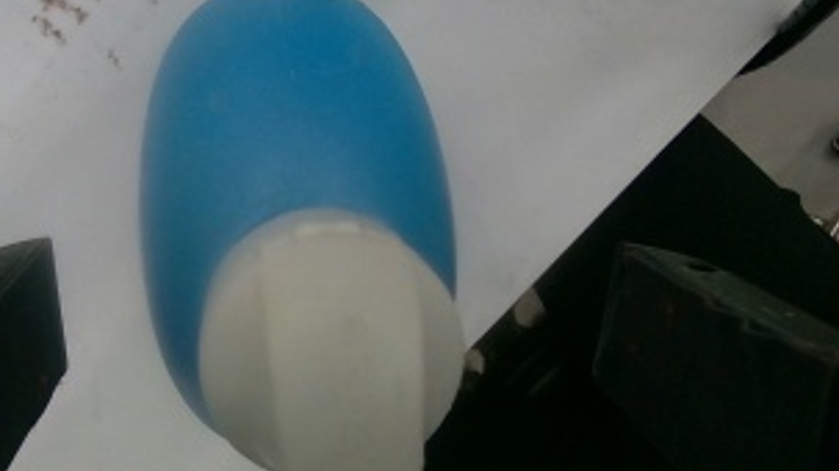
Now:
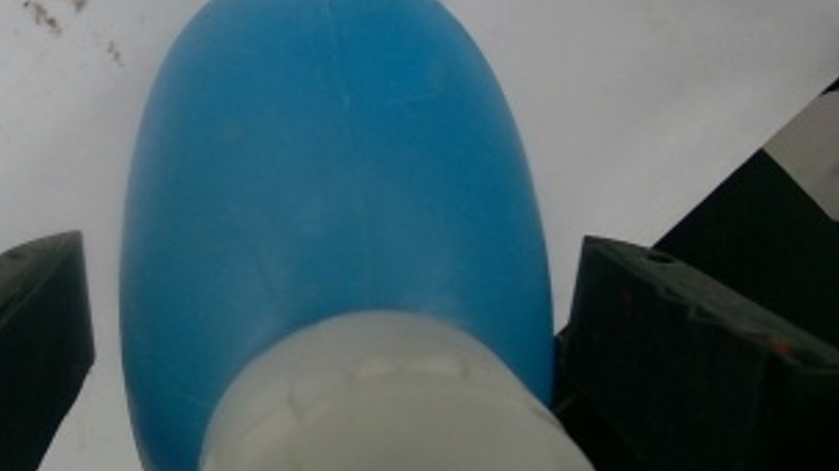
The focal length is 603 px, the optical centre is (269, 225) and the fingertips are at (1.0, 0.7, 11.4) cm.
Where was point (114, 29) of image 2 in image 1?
[113, 37]
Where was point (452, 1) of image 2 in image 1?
[408, 0]
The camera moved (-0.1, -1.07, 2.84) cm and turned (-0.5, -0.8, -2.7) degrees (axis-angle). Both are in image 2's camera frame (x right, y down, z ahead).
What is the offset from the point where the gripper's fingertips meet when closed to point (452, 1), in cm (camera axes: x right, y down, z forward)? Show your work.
Match in image 1: (408, 0)
Lens distortion: small
With the camera's turn undone = (408, 0) rotated by (0.5, 0.8, 2.7) degrees = (428, 0)
Shift in x = 428 - 452 = -24 px
Pixels from centre = 428 - 269 = 159 px
Depth = (focal length * move right - pixels from centre * move ahead) / shift = (603 * (-0.1) - 159 * 2.84) / (-24) = (-60.3 - 451.56) / (-24) = -511.86 / (-24) = 21.3 cm
Right of the camera = (x - centre x) * depth / focal length = (452 - 269) * 21.3 / 603 = 6.5 cm
Down from the camera = (y - centre y) * depth / focal length = (1 - 225) * 21.3 / 603 = -7.9 cm
From the fingertips = (right, down, depth) - fingertips = (6.5, -7.9, 21.3) - (1.0, 0.7, 11.4) = (5.5, -8.6, 9.9) cm
Between the fingers? no
